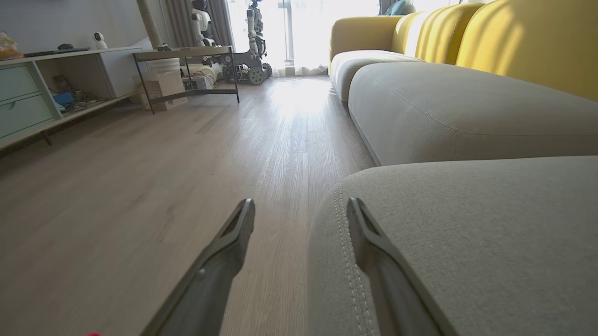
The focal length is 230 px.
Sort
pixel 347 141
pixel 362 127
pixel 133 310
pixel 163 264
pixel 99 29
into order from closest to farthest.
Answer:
pixel 133 310 → pixel 163 264 → pixel 362 127 → pixel 347 141 → pixel 99 29

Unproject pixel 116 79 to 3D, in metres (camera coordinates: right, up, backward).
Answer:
(-1.410, 0.691, -1.766)

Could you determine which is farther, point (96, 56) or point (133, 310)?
point (96, 56)

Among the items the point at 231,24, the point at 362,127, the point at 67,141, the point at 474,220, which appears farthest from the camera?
the point at 231,24

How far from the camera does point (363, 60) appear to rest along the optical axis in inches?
59.82

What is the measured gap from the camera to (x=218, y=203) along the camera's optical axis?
863 millimetres

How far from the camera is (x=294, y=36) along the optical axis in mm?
3366

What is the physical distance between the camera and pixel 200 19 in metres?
2.785

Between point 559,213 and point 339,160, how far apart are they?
0.898 m

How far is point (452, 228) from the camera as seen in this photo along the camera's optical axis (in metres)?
0.210

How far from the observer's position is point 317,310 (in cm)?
22.5

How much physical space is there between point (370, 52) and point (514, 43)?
112.5cm

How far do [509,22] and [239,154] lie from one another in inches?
53.19

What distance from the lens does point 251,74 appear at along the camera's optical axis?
2948 millimetres

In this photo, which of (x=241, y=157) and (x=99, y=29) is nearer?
(x=241, y=157)

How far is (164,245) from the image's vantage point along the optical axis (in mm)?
695

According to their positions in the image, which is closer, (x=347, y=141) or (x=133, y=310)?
(x=133, y=310)

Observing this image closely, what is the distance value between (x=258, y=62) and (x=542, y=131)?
9.971ft

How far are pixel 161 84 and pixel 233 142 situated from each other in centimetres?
113.2

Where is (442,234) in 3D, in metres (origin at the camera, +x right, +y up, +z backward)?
(0.130, -0.059, -0.207)

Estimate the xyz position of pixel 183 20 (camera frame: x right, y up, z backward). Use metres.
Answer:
(-1.493, 1.932, -2.993)

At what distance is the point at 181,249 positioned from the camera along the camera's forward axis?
0.674m

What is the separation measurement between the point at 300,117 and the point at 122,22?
2.160 meters
